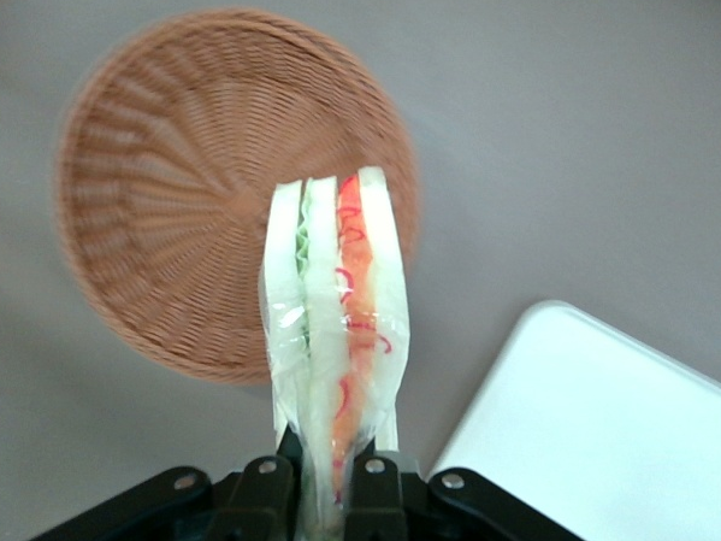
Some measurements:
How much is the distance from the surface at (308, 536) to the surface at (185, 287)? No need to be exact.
Going straight from the surface at (308, 536) to the surface at (185, 287) covers 34cm.

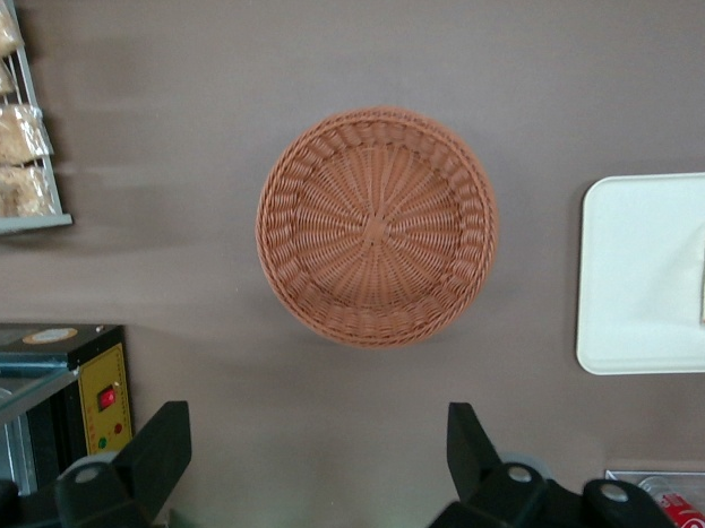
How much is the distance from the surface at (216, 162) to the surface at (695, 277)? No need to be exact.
Going straight from the surface at (216, 162) to the surface at (695, 277) covers 65cm.

